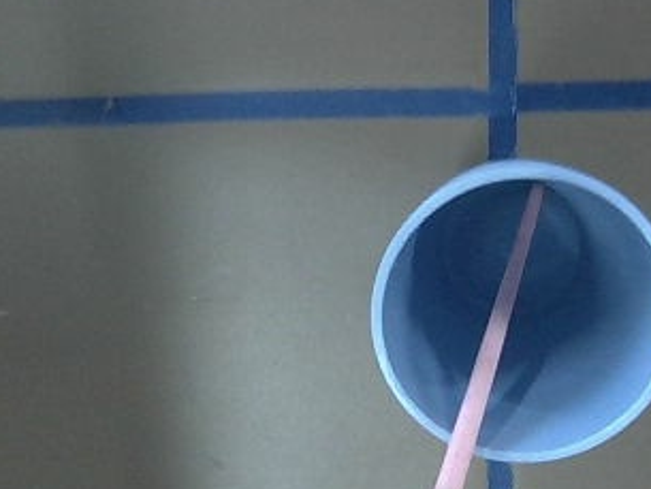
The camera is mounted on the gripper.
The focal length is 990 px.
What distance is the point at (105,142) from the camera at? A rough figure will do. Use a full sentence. Seen from the camera, the point at (105,142) lies at a depth of 37 cm.
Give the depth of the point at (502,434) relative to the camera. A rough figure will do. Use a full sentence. The image puts the point at (502,434) at a depth of 27 cm.
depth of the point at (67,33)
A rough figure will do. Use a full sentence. The image puts the point at (67,33) at a depth of 36 cm.
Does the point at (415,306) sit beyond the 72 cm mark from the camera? No
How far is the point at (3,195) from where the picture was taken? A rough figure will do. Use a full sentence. The estimated depth of the point at (3,195) from the camera is 38 cm.
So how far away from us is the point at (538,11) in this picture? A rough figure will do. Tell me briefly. The point at (538,11) is at a depth of 34 cm.
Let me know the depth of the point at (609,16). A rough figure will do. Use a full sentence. Measured from the camera, the point at (609,16) is 33 cm away.
